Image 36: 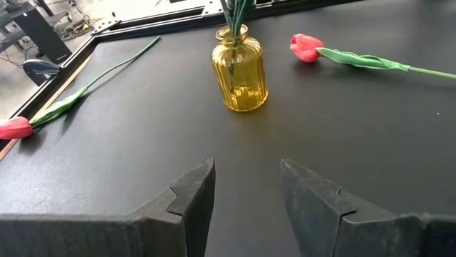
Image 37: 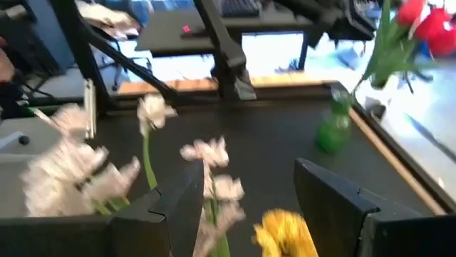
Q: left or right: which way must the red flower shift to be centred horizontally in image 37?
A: Left.
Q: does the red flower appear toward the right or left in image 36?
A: Right.
